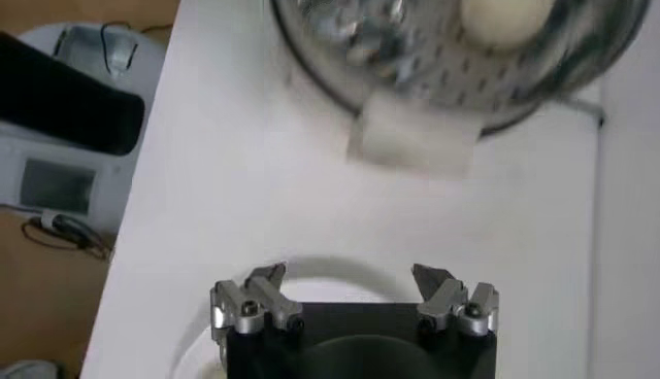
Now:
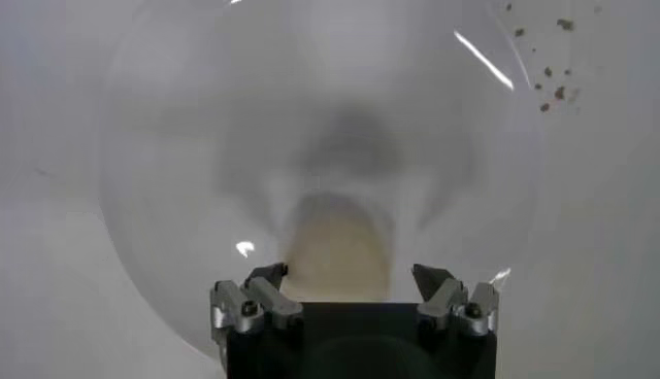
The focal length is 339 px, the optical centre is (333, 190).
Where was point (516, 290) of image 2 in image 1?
out of view
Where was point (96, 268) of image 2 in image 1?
out of view
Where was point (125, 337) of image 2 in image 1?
out of view
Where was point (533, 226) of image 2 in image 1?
out of view
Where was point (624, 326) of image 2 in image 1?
out of view
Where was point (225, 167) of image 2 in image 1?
out of view
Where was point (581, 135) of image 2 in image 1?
out of view
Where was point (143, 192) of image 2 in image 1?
out of view
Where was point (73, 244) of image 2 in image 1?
out of view
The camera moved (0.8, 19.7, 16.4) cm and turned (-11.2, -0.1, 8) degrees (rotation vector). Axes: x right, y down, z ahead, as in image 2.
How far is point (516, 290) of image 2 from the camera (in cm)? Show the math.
Match in image 1: out of view, so can't triangulate
Depth ≈ 28.3 cm
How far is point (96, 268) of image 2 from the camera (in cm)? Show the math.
Match in image 1: out of view, so can't triangulate
Depth ≈ 25.2 cm
